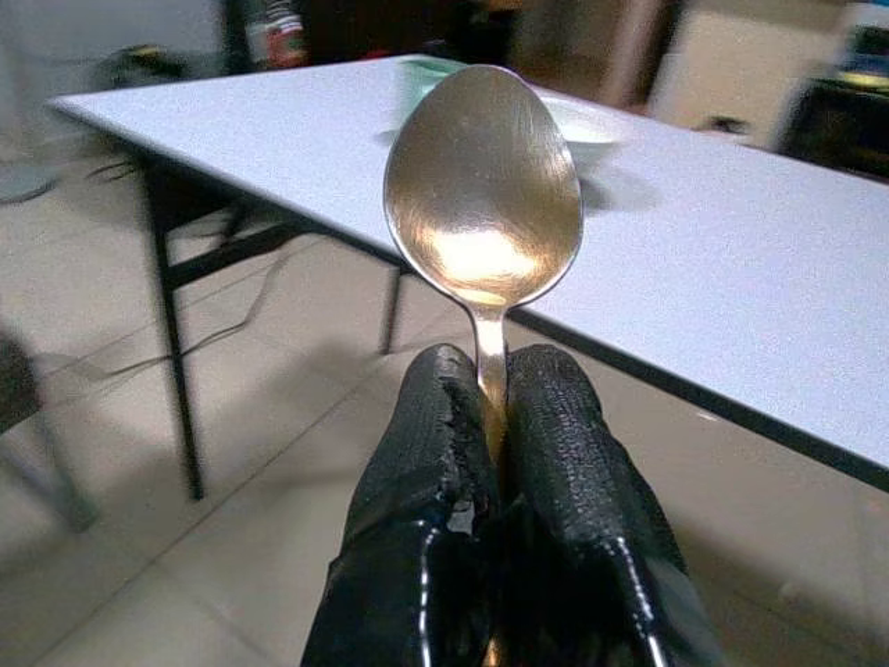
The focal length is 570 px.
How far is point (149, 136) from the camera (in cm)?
51.0
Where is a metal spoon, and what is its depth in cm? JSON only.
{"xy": [484, 195], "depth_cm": 12.3}
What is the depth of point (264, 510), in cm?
93.1
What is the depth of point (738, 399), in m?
0.310
